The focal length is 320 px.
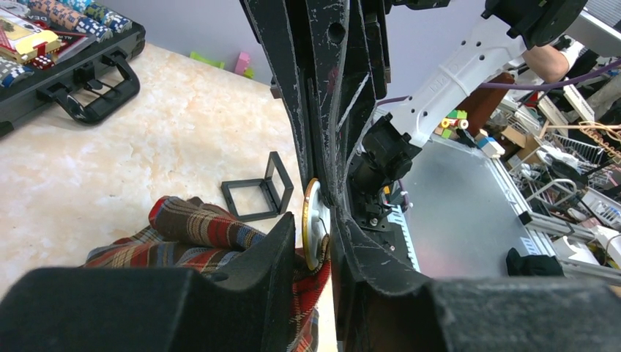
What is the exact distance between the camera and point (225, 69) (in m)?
0.750

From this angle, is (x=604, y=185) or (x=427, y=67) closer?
(x=427, y=67)

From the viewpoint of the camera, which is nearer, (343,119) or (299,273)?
(299,273)

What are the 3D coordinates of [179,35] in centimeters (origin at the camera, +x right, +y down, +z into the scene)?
(-29.9, -30.7, 68.7)

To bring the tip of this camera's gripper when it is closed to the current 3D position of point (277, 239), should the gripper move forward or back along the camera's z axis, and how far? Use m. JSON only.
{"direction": "back", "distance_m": 0.043}

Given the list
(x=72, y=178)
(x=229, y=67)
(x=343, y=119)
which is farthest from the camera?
(x=229, y=67)

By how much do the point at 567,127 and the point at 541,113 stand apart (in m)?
0.347

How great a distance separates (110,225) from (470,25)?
31.07 inches

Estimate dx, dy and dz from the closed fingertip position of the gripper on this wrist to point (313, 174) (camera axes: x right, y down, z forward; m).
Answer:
(-0.001, -0.020, 0.005)

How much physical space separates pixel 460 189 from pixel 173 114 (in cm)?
65.5

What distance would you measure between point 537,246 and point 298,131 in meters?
0.821

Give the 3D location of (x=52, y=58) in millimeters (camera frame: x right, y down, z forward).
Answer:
(-360, -161, 427)

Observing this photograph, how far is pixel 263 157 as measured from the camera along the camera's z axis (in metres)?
0.556

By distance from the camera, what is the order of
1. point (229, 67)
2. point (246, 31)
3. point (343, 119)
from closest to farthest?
1. point (343, 119)
2. point (246, 31)
3. point (229, 67)

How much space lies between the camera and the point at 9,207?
33.7 centimetres

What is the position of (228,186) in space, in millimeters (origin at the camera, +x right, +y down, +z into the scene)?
(-130, 16, 474)

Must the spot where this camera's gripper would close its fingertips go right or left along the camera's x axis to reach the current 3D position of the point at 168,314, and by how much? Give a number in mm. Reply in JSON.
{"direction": "left", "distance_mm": 16}

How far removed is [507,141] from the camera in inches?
119.38

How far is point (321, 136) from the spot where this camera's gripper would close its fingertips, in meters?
0.038

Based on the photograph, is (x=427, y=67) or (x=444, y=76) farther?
(x=427, y=67)

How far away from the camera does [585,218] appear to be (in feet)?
7.107

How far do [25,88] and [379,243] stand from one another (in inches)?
20.81

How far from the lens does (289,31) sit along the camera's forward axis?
14.5 centimetres

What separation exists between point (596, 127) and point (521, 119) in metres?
0.555

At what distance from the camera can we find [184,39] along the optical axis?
2.280ft

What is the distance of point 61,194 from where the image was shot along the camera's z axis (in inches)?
14.50

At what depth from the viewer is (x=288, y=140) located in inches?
24.22
